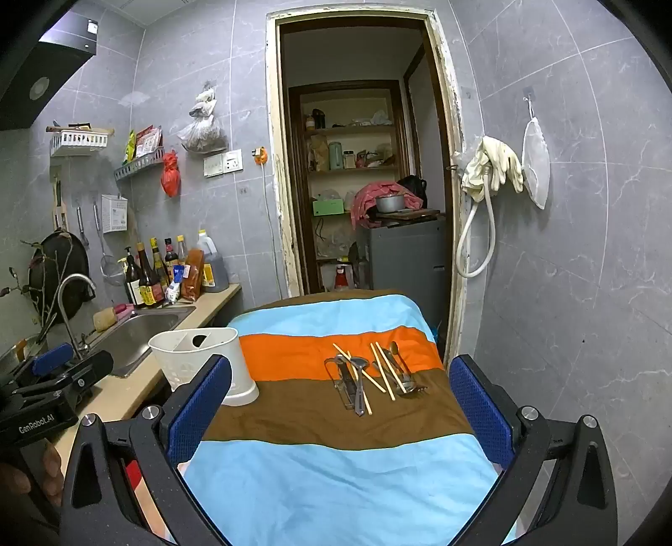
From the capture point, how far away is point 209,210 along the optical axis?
3.089 ft

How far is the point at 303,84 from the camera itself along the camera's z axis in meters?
1.768

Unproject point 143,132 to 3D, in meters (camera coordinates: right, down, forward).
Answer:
(-0.892, -0.688, 0.775)

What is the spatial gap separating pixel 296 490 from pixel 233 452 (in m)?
0.116

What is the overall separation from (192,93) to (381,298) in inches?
45.10

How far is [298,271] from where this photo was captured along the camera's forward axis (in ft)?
3.513

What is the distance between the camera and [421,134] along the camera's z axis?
1.657m

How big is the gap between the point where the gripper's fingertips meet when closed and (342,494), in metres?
0.232

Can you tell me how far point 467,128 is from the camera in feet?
2.672

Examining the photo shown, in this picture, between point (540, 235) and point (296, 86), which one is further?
point (296, 86)

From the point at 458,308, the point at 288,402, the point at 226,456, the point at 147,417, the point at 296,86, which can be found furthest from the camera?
the point at 296,86

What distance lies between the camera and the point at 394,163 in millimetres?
2080

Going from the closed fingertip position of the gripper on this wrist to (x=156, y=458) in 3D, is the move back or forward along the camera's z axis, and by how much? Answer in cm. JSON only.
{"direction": "back", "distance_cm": 8.5}

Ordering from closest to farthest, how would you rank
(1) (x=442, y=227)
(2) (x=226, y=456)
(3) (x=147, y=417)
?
(3) (x=147, y=417)
(2) (x=226, y=456)
(1) (x=442, y=227)

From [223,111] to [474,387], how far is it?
1.151 metres

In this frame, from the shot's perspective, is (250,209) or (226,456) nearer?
(226,456)

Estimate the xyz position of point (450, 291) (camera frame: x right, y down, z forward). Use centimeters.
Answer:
(52.5, 4.0, 112.0)

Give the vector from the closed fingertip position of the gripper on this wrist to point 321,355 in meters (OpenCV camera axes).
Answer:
(-0.035, 0.116, 0.399)

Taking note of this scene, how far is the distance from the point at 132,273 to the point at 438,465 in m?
1.156

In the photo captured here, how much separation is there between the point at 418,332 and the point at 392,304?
12.8cm

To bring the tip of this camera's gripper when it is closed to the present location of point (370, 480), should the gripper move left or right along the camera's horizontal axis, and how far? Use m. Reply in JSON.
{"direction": "right", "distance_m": 0.038}

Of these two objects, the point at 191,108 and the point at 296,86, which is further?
the point at 296,86

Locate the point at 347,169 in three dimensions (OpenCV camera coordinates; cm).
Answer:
(8.1, -97.8, 207.6)

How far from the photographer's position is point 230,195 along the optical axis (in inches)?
36.34

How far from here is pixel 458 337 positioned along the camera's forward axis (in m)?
1.135

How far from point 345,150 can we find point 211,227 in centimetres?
159.6

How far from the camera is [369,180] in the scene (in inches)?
85.68
